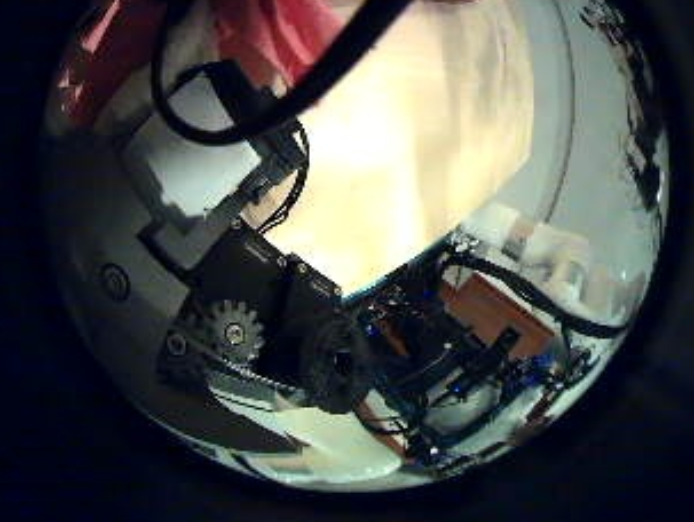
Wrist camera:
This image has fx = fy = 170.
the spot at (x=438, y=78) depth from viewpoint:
89 millimetres
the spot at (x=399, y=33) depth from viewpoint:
49 millimetres
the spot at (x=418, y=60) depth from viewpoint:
72 millimetres
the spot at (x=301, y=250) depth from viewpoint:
169 millimetres
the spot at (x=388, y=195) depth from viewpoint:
165 millimetres
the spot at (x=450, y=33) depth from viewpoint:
49 millimetres
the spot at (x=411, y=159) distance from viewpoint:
145 millimetres
